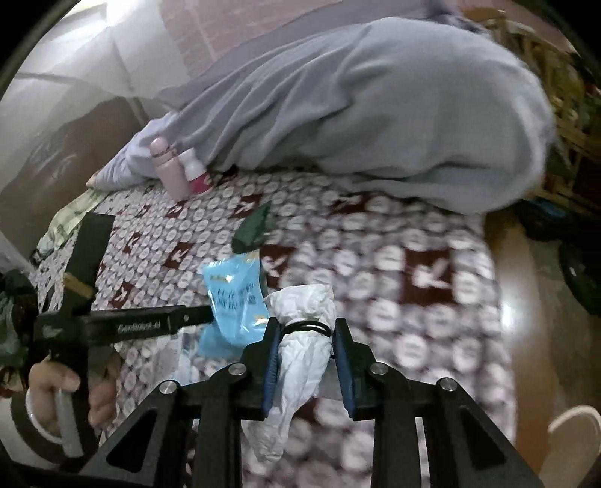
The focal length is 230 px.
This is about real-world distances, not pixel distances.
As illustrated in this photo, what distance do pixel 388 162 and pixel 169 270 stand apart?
1.143 feet

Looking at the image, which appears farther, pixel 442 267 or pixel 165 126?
pixel 165 126

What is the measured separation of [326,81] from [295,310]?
22.9cm

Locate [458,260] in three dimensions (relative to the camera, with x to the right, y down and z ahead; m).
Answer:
(0.140, -0.005, 0.174)

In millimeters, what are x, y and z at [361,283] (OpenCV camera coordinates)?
(53, 15, 205)

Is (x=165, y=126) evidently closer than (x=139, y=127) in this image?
Yes

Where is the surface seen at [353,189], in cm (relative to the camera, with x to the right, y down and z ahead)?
(6.7, -10.1, 29.0)

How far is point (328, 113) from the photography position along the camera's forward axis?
203mm

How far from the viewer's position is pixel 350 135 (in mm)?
210

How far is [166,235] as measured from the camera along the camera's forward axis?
1.334 feet

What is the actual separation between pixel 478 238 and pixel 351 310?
150mm

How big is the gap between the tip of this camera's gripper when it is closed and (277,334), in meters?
0.029

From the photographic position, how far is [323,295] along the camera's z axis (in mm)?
114

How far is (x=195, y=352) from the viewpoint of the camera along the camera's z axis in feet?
0.728

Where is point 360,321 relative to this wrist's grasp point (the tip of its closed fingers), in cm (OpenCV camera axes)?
(4.7, 0.9, 5.5)

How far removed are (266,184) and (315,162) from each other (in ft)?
0.353

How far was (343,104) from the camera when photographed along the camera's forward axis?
0.190 metres

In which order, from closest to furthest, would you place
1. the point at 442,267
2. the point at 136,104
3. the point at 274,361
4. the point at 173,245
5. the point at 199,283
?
the point at 274,361, the point at 442,267, the point at 199,283, the point at 173,245, the point at 136,104

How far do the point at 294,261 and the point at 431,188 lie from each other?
17.0 cm

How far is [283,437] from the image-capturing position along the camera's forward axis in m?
0.080

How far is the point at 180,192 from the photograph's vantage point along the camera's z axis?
18.77 inches

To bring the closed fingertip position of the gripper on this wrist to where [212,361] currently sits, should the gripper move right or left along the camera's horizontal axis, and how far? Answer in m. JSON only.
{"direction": "left", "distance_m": 0.092}

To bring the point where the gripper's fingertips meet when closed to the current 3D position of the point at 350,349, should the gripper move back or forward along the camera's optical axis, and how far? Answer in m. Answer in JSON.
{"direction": "back", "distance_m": 0.038}

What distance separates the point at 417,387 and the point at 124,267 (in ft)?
1.726

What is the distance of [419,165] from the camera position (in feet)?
0.631

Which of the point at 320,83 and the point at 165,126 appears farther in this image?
the point at 165,126

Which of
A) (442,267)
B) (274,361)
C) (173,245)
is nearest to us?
(274,361)
